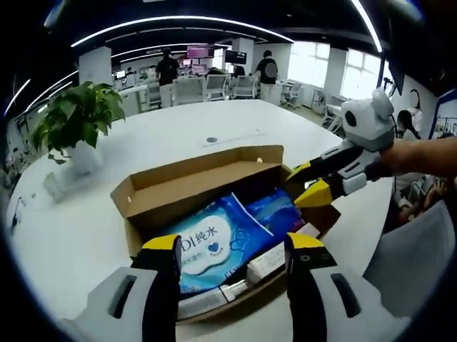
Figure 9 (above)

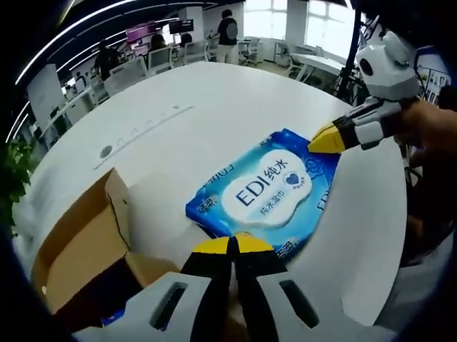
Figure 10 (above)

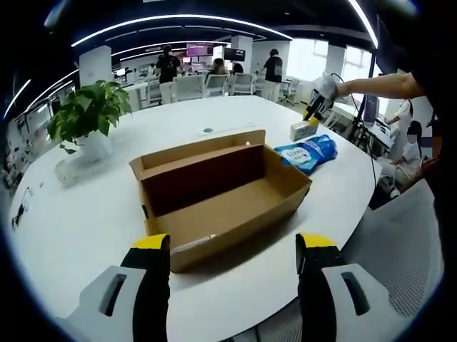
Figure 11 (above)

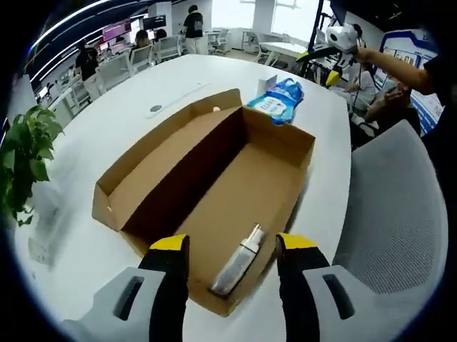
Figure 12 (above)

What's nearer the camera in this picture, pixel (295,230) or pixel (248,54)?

Pixel (295,230) is closest.

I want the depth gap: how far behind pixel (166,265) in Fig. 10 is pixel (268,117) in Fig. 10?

Depth difference is 20.1 cm.

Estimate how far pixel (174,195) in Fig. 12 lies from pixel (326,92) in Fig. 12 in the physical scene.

About 79.6 cm.

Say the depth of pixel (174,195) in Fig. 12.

The camera is 20.6 cm from pixel (174,195) in Fig. 12.

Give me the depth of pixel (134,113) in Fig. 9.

Around 229.4 cm.

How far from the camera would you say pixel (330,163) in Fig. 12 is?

About 32.0 cm from the camera.

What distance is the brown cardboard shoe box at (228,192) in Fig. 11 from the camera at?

Somewhere near 34.5 cm.

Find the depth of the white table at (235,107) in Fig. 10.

Approximately 33.5 cm.

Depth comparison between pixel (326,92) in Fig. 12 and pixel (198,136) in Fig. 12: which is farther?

That's pixel (326,92) in Fig. 12.

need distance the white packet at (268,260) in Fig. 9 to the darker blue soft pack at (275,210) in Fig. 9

About 8.8 cm, straight-line.

